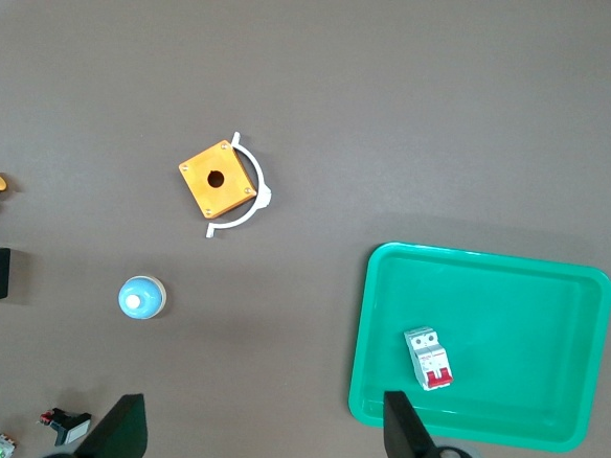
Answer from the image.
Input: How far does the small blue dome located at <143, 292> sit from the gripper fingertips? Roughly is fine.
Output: 44 cm
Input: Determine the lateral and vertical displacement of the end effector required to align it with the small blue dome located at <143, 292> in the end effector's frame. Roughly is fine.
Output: 19 cm left, then 4 cm down
